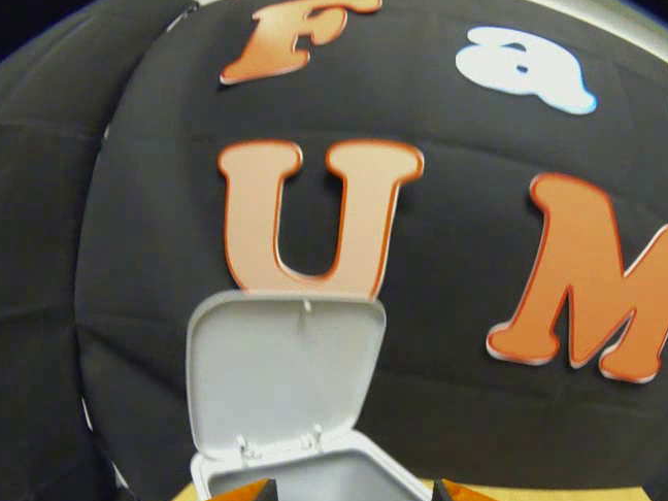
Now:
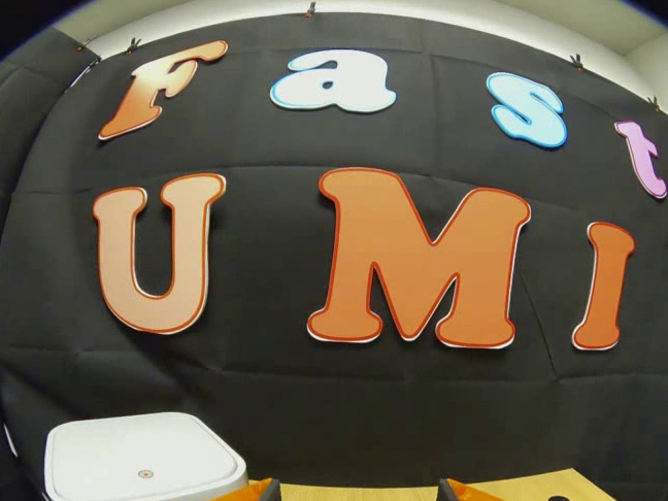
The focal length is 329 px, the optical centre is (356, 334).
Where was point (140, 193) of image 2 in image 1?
[293, 151]
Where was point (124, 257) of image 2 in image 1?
[263, 224]
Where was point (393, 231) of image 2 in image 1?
[593, 255]
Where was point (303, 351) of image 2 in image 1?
[470, 361]
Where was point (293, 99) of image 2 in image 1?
[484, 76]
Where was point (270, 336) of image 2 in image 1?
[437, 341]
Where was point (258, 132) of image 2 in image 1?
[448, 105]
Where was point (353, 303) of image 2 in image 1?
[538, 323]
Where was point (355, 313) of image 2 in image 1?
[537, 334]
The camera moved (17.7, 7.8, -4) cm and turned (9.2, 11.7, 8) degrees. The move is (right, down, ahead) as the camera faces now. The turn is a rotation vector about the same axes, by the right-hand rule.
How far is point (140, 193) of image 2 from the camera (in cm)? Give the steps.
Same point in image 1: (293, 151)
Lens distortion: too large to triangulate
Estimated depth ~ 45.8 cm
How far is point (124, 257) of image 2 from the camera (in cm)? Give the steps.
Same point in image 1: (263, 224)
Lens distortion: too large to triangulate
Estimated depth ~ 48.3 cm
